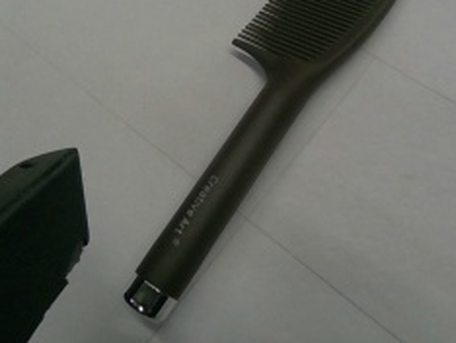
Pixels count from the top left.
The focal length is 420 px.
Judging by eye, the dark handle is 14.9 cm from the camera.
Measured across, the dark handle comes to 1.7 cm.
Tip to tip, the dark handle measures about 9.9 cm.
